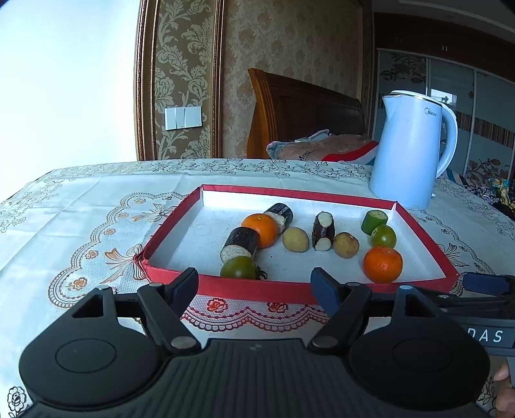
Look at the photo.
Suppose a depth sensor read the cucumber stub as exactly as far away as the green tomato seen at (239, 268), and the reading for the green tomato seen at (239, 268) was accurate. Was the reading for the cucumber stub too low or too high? too low
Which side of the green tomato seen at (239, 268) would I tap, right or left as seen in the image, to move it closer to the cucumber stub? left
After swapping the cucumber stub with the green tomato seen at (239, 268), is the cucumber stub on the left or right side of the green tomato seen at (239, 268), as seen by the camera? left
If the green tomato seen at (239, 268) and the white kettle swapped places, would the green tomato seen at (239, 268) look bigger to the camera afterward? no
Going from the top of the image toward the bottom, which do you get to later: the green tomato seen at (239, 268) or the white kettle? the green tomato
